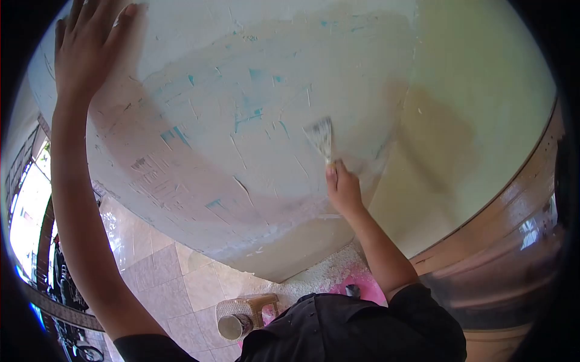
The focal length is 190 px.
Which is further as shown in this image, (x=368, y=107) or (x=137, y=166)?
(x=368, y=107)

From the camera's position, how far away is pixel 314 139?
34.6 centimetres

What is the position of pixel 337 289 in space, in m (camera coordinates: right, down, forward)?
(0.389, 0.853, 1.251)

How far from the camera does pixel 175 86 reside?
0.548ft

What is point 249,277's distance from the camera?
4.757ft

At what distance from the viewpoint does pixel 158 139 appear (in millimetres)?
199

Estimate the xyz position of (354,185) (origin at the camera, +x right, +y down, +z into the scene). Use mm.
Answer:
(144, 8, 385)

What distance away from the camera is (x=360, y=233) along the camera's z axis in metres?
0.365

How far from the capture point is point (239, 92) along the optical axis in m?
0.219

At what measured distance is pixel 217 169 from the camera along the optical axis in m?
0.291

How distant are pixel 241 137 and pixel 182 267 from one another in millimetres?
1911

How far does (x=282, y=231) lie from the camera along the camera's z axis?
0.593 metres

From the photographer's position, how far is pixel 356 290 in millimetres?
1174

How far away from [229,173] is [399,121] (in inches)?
19.34

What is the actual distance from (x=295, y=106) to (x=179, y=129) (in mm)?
180

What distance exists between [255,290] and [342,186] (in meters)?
1.409

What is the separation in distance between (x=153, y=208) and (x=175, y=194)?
57mm

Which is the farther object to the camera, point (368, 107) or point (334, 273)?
point (334, 273)

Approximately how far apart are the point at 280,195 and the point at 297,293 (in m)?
1.210

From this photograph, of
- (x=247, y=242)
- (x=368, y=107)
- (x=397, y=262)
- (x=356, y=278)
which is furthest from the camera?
(x=356, y=278)

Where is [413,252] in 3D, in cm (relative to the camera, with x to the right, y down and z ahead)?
(58.6, 33.4, 67.4)

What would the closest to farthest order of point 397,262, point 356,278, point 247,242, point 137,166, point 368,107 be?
point 137,166
point 397,262
point 368,107
point 247,242
point 356,278

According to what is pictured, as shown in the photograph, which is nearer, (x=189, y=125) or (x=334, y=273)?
(x=189, y=125)
